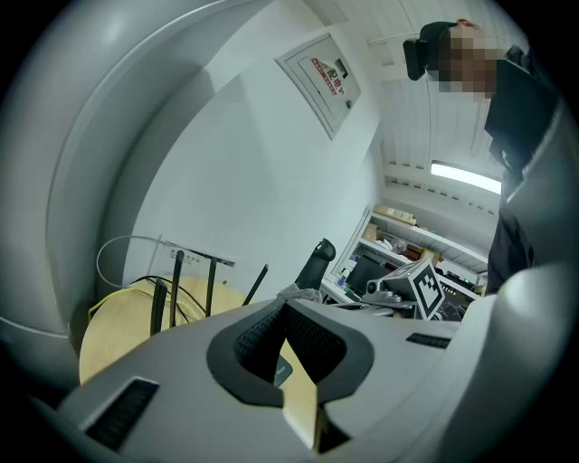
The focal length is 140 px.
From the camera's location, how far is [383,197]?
2589 mm

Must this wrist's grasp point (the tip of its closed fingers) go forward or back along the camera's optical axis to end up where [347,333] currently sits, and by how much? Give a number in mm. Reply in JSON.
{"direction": "back", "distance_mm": 54}

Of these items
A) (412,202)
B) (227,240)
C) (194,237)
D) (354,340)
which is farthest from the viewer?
(412,202)

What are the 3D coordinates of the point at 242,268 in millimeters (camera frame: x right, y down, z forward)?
(-223, 180, 627)

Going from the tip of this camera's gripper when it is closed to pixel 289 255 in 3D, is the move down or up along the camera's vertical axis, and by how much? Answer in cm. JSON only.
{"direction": "down", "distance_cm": 9.5}

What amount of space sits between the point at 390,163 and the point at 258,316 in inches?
125.60

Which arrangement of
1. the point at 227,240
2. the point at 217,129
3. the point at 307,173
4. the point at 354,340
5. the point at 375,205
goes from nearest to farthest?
1. the point at 354,340
2. the point at 217,129
3. the point at 227,240
4. the point at 307,173
5. the point at 375,205

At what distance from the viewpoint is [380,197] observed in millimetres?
2461

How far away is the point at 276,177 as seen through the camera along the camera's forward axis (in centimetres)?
56.7

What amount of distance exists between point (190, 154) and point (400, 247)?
287.5cm

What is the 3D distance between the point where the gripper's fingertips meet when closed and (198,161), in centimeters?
47.8

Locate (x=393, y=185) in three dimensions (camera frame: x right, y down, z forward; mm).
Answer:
(2309, -997, 2502)

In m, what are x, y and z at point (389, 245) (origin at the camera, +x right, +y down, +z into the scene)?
(1.492, 0.218, 1.764)

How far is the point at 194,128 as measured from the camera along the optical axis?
1.026ft

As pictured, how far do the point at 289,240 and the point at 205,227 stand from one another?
0.436 m

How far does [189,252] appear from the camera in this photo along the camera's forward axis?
0.431 m

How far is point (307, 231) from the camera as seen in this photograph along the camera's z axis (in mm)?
839

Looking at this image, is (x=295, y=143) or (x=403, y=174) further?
(x=403, y=174)

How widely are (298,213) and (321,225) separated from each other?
0.254 m

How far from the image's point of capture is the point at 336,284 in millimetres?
1634

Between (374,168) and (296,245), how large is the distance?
1.964 meters

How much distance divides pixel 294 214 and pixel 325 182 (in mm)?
289

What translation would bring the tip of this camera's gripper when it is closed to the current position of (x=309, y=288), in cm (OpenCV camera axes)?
(19.2, 50.4, 115.4)

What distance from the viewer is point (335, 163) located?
0.779 metres

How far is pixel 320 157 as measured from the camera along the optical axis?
685 millimetres

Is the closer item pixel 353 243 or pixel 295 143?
pixel 295 143

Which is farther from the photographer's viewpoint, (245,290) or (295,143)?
(245,290)
